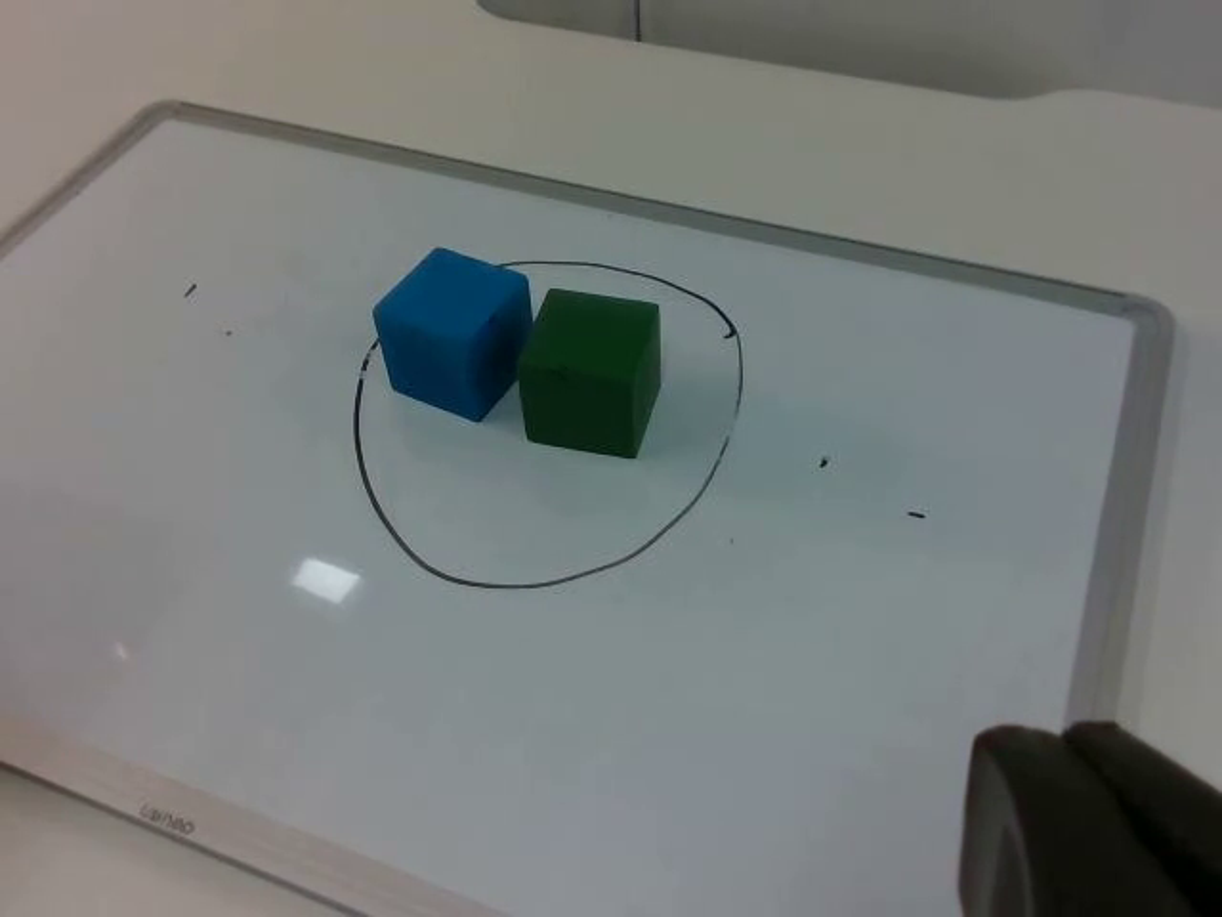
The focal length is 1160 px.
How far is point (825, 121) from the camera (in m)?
0.677
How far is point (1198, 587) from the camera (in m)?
0.449
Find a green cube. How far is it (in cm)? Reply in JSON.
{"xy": [594, 369], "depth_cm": 46.5}
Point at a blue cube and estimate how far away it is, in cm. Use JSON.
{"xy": [453, 333], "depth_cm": 48.4}
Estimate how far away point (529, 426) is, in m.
0.500
